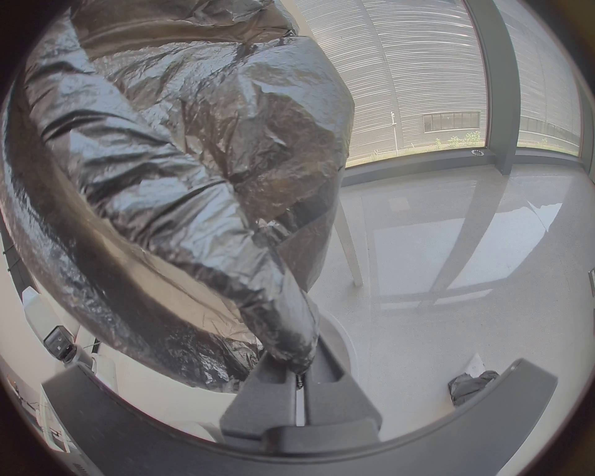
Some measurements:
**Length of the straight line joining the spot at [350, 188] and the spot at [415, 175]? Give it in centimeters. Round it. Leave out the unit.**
34

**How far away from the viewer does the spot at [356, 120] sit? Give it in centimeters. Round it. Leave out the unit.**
60

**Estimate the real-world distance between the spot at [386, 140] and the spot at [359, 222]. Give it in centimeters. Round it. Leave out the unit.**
44

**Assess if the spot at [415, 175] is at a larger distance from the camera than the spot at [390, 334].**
yes

